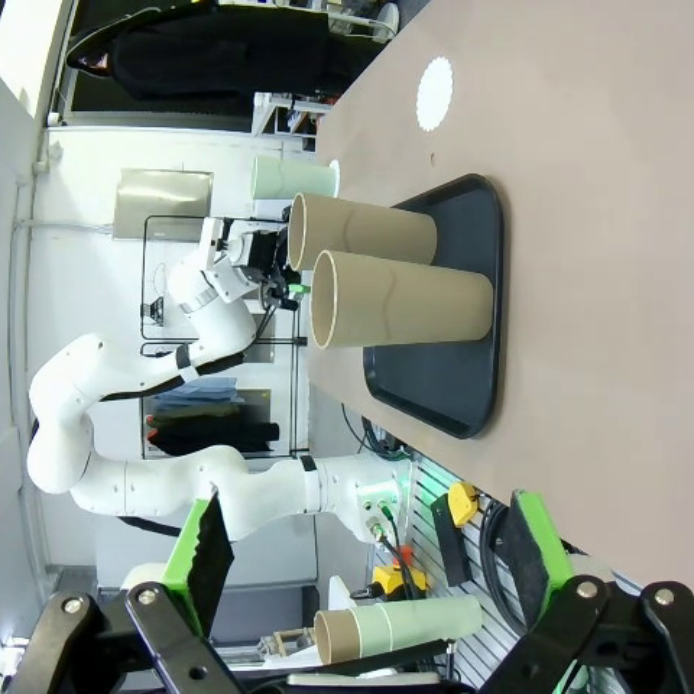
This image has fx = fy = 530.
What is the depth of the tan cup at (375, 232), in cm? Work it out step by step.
Physical span ≈ 16.7 cm
Edges: (289, 232), (435, 232)
Span in the image = 435 − 289 = 146 px
Depth = focal length × physical span / span in the image = 530 × 16.7 / 146 = 60.6 cm
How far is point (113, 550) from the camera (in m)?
3.899
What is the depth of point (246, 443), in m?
4.190
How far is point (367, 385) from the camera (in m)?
0.754
